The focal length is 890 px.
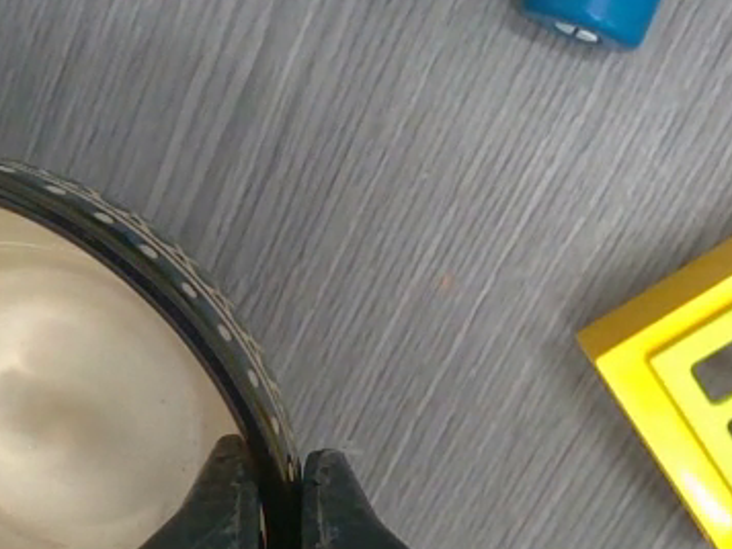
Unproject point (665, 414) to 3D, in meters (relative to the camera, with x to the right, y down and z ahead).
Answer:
(0.062, 0.029, 0.185)

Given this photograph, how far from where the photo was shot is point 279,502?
11.7cm

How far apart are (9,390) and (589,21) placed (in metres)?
0.134

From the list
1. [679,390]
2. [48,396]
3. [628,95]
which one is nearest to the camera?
[48,396]

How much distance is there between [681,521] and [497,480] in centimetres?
4.6

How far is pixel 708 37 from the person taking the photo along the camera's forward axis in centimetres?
20.7

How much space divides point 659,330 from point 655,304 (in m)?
0.015

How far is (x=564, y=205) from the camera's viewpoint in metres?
0.214

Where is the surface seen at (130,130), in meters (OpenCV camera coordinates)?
(-0.058, -0.035, 0.219)

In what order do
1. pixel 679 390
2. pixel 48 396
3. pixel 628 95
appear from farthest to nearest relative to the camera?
1. pixel 628 95
2. pixel 679 390
3. pixel 48 396

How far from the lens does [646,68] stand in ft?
0.684

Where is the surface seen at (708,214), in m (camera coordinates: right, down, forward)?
(0.078, -0.013, 0.211)

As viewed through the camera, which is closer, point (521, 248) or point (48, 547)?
point (48, 547)

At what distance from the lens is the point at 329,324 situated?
0.727 feet

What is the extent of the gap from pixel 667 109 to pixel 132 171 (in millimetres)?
127

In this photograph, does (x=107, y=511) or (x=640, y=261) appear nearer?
(x=107, y=511)

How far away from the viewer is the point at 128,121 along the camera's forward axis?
0.219m

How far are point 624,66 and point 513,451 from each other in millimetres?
94

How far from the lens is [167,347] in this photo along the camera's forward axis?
0.507 ft

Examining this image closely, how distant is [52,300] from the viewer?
15.5cm

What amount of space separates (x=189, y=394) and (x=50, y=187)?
0.051 metres

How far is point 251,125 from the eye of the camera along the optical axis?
217 millimetres
